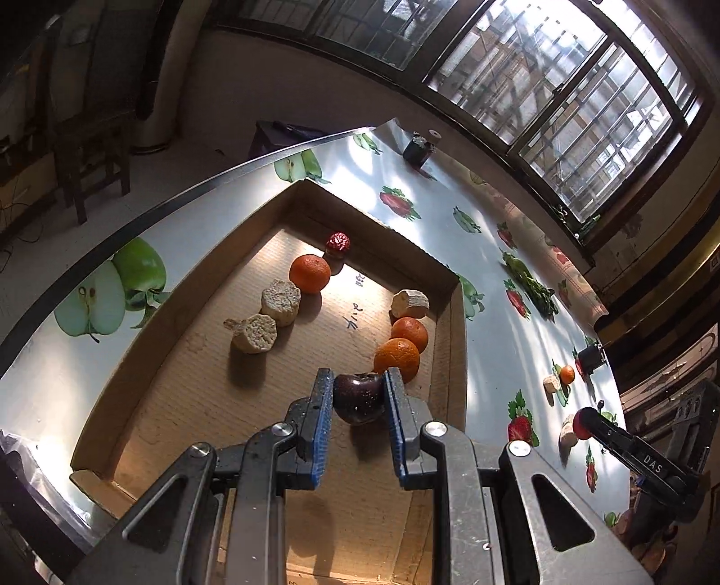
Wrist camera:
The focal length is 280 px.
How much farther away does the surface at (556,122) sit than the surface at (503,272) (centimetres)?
40.1 cm
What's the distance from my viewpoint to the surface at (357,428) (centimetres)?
17.6 cm
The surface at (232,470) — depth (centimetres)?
6.5 cm
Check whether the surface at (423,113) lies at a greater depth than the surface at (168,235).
yes
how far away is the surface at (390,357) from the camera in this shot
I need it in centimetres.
19.1 cm
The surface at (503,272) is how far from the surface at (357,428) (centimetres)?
43.2 cm
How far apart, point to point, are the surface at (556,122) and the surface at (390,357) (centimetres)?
149.3 cm
